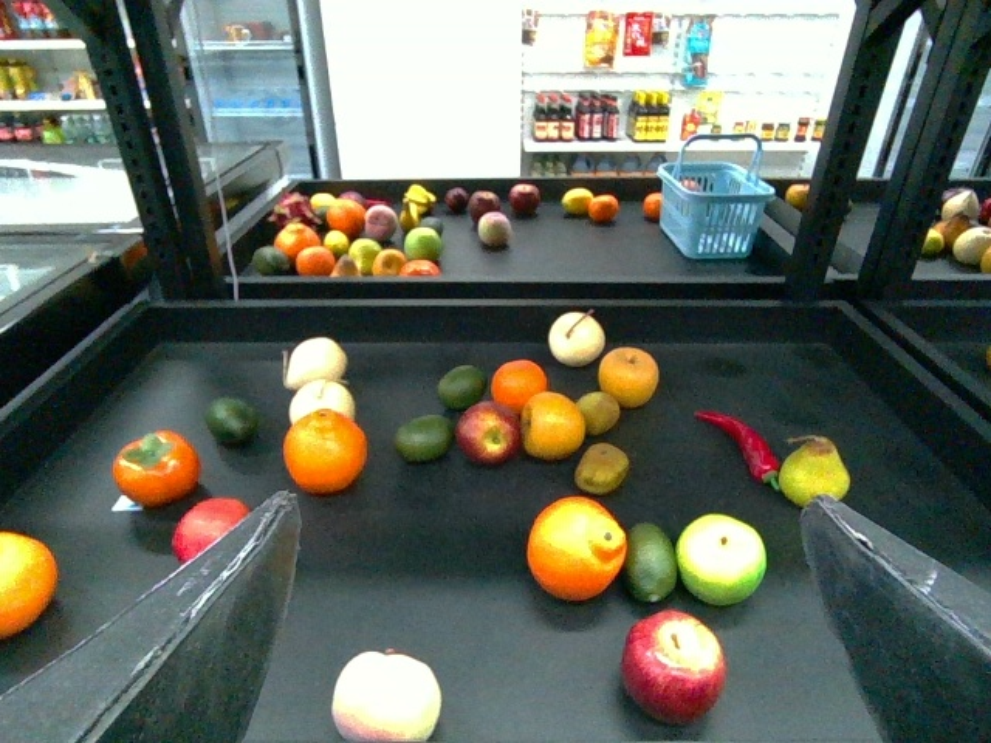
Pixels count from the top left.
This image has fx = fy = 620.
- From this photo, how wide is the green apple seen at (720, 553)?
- Best guess: 0.079 m.
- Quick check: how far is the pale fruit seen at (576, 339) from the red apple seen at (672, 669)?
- Looks like 0.560 m.
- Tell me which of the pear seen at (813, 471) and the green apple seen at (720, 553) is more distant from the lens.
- The pear is the farther one.
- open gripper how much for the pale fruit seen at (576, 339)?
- Something like 0.087 m.
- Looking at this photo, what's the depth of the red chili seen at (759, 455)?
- Roughly 0.739 m from the viewpoint.
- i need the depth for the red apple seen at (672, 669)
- 0.467 m from the camera.
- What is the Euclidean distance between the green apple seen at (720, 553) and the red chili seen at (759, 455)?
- About 0.218 m, straight-line.
